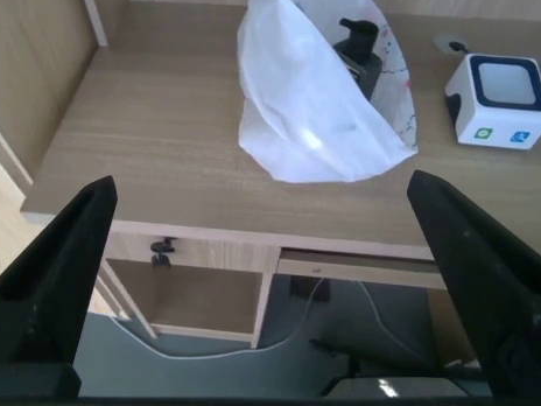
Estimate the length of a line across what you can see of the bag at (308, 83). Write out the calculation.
Actual size ≈ 21.7 cm
Edge pixels: (242, 85), (409, 82)
Apparent size = √((409 − 242)² + (85 − 82)²) = 167 px
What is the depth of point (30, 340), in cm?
7.6
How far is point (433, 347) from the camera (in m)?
1.020
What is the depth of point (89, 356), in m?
1.029
